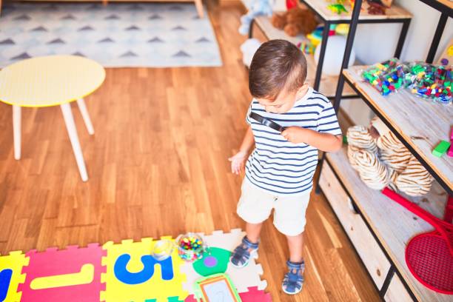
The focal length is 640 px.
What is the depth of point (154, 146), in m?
3.19
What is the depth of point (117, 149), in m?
3.14
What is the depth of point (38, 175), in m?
2.93
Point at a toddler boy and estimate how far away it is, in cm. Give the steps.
Location: (280, 153)
Opposite edges: (283, 289), (289, 42)
Size in pixels = √((289 - 283)² + (289 - 42)²) = 247 px
True size ≈ 81.8 cm
Distance = focal length × true size / size in pixels = 640 × 81.8 / 247 = 212.0 cm
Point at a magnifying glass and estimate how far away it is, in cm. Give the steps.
Location: (266, 122)
Opposite edges: (249, 114), (283, 130)
Size in pixels = √((283 - 249)² + (130 - 114)²) = 38 px
True size ≈ 11.8 cm
Distance = focal length × true size / size in pixels = 640 × 11.8 / 38 = 198.7 cm
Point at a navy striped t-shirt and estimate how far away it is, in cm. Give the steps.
Location: (286, 155)
Opposite edges: (263, 189), (320, 93)
Size in pixels = √((320 - 263)² + (189 - 93)²) = 112 px
True size ≈ 37.2 cm
Distance = focal length × true size / size in pixels = 640 × 37.2 / 112 = 212.6 cm
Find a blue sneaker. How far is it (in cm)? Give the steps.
Location: (293, 277)
Opposite edges: (289, 294), (297, 263)
Size in pixels = √((297 - 289)² + (294 - 263)²) = 32 px
True size ≈ 12.2 cm
Distance = focal length × true size / size in pixels = 640 × 12.2 / 32 = 244.0 cm
